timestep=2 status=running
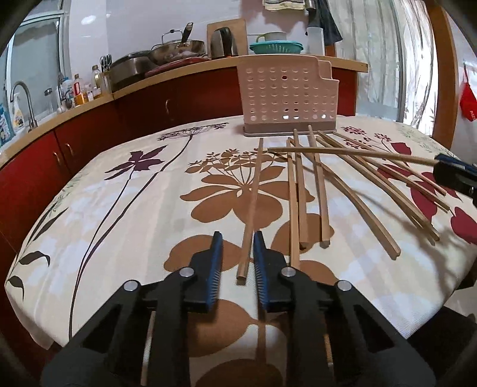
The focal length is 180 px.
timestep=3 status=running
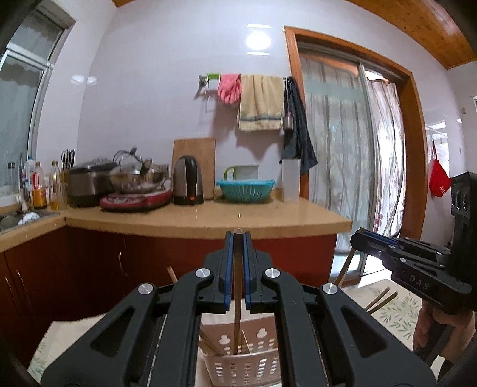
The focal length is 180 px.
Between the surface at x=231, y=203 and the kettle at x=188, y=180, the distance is 22.9 cm.
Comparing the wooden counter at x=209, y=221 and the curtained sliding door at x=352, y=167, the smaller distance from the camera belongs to the wooden counter.
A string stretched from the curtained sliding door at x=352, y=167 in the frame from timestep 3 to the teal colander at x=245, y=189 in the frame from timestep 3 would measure 102.4 cm.
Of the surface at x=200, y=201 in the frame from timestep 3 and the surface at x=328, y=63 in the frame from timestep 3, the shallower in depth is the surface at x=200, y=201 in the frame from timestep 3.
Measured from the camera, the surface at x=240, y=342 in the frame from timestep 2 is 7.4 cm away.
